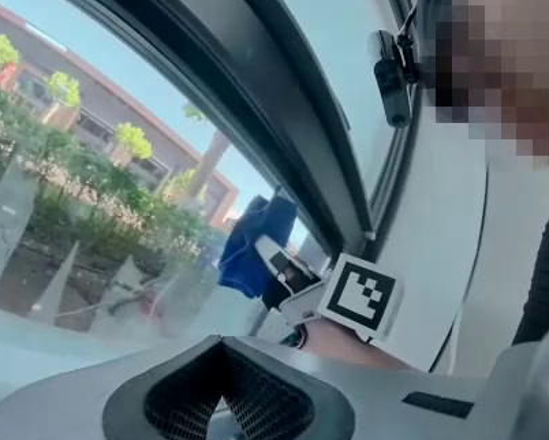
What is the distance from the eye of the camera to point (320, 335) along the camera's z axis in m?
0.203

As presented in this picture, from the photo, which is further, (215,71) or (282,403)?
(215,71)

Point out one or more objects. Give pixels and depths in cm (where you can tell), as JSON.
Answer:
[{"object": "blue cloth", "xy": [249, 250], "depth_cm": 27.7}, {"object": "window glass", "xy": [21, 204]}]

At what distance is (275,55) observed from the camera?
197 mm

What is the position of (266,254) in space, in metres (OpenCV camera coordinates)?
(-0.009, 0.045, 0.265)

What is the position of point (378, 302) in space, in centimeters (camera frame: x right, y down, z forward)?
(9.9, 7.3, 18.2)

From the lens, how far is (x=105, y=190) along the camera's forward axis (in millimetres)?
182

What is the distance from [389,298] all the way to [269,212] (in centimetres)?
17.1

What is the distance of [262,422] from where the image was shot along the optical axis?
0.067 m

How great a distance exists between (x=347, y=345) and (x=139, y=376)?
0.199 meters

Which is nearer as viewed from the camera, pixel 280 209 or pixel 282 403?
pixel 282 403

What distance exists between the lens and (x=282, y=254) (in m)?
0.255

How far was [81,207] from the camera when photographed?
16.6cm

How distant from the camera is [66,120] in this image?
13.1 centimetres

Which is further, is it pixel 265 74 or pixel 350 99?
pixel 350 99

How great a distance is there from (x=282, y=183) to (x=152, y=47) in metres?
0.254

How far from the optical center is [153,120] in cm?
19.6

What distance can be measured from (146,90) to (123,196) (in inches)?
4.93
